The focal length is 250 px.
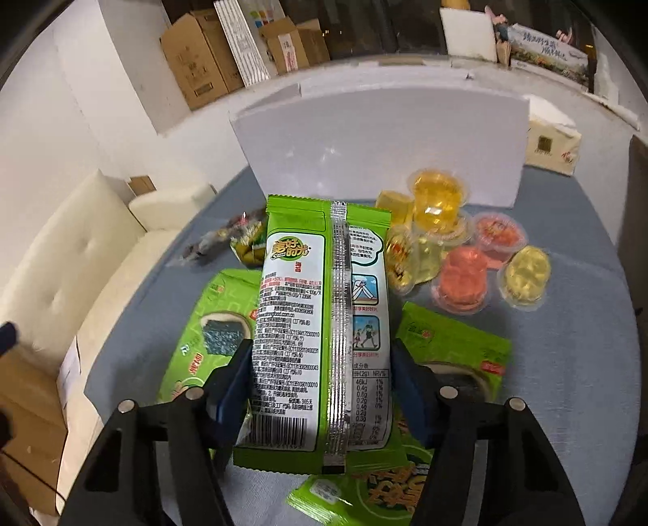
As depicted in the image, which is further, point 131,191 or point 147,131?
point 131,191

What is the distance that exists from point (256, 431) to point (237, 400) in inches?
0.64

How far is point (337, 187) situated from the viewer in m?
0.244

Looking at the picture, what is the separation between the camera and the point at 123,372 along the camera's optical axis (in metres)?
0.188

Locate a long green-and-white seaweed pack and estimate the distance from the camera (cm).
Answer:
(320, 308), 11.1 cm

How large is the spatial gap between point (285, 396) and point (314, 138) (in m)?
0.209

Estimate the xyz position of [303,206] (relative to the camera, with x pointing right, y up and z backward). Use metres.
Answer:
(-0.010, 0.043, -0.142)

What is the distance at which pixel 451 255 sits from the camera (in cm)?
14.7

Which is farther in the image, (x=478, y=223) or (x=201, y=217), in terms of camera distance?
(x=201, y=217)

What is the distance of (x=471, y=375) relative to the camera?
4.32 inches

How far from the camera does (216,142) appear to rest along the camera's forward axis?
0.612 m

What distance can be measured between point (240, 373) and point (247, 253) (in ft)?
0.435

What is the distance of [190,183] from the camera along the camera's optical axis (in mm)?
807

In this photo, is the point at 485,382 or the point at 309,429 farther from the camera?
the point at 485,382

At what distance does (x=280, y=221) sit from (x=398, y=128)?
0.134 meters

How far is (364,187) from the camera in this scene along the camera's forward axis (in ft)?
0.770

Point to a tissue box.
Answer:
(551,142)

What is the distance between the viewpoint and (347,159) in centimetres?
21.3

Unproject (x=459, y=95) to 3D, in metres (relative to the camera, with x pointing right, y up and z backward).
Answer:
(0.107, 0.142, -0.129)
